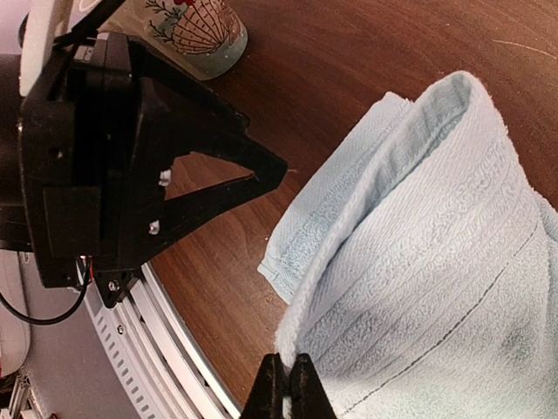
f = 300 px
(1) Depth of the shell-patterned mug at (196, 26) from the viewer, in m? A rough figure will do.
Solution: About 0.20 m.
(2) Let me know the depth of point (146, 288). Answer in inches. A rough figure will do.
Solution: About 10 in.
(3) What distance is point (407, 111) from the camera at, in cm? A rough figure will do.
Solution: About 18 cm.
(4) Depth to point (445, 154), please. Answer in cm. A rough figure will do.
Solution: About 15 cm.
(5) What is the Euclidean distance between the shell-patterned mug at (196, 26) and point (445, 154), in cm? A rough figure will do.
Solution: About 20 cm.
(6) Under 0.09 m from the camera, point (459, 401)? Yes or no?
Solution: No.
